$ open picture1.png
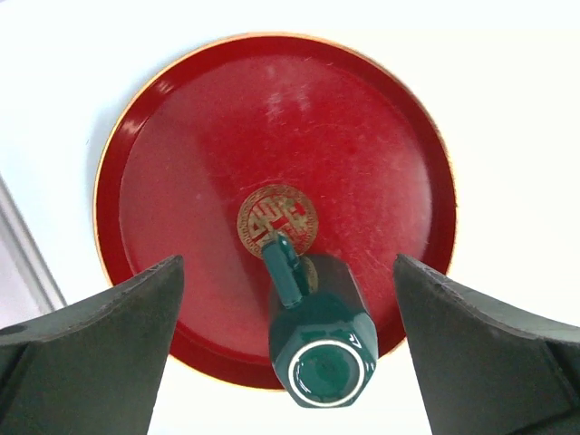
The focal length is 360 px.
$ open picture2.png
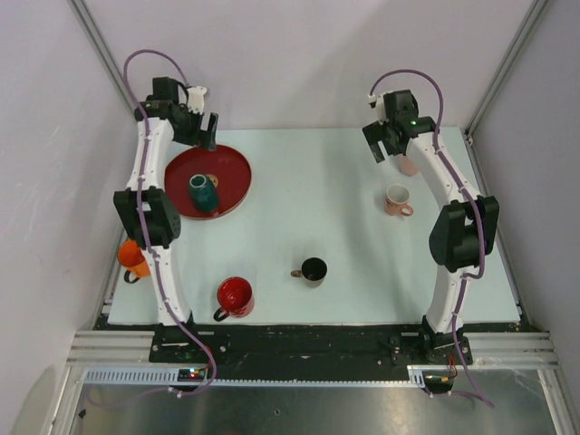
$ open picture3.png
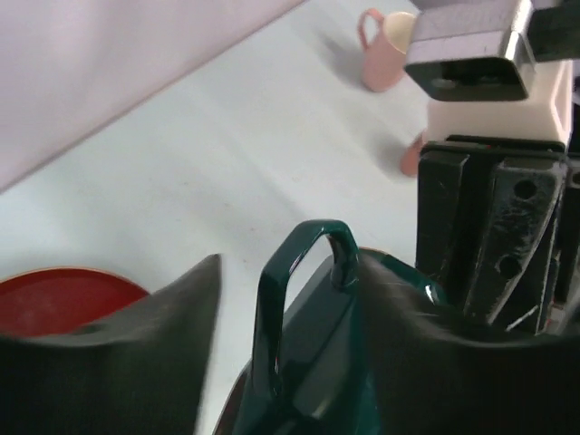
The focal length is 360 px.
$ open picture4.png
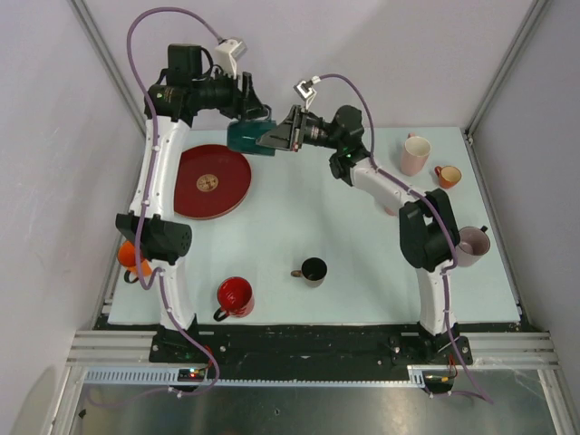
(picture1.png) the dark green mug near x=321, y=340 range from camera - 21.0 cm.
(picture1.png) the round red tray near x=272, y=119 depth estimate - 29.6 cm.
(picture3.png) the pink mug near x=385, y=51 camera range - 54.4 cm.
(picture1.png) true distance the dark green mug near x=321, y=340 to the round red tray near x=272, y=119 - 18.1 cm.
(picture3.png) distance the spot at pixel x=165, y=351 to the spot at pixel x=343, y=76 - 63.2 cm.
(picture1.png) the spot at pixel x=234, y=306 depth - 33.1 cm.
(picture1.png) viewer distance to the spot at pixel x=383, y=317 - 32.9 cm.
